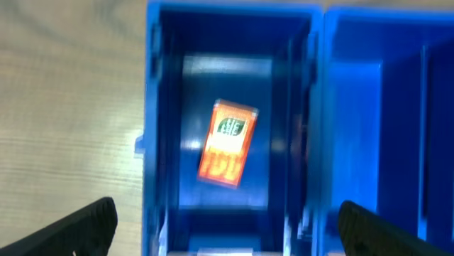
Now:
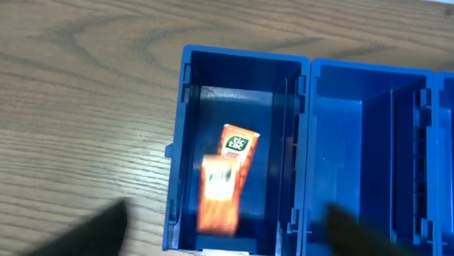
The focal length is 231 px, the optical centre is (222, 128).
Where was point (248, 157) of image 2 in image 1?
[245, 142]
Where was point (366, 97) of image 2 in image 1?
[387, 58]
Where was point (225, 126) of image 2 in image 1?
[216, 106]
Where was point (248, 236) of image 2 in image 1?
[250, 233]
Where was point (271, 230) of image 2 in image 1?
[277, 225]
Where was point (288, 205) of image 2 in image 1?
[298, 200]
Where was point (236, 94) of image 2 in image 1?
[227, 64]
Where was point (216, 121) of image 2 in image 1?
[204, 100]
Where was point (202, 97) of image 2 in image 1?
[185, 69]
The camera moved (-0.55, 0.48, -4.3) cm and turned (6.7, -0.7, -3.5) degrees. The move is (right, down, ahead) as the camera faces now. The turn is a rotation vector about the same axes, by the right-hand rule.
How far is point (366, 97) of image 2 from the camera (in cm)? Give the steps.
Match in image 1: (387, 58)
Lens distortion: small
Without the rotation = (387, 58) rotated by (-6.7, 0.7, 3.5) degrees = (390, 96)
Shift in x = 390 - 366 = 24 px
Pixels from centre = 390 - 222 = 168 px
Depth = (focal length · move right - pixels from centre · move ahead) / shift = (231 · (-0.55) - 168 · (-4.3)) / 24 = (-127.05 - (-722.4)) / 24 = 595.35 / 24 = 24.8 cm
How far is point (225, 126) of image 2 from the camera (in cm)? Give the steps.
Match in image 1: (216, 106)
Lens distortion: small
Without the rotation = (216, 106) rotated by (-6.7, 0.7, 3.5) degrees = (219, 133)
Shift in y = 133 - 126 = 7 px, too small to triangulate
Estimated depth ≈ 22.8 cm
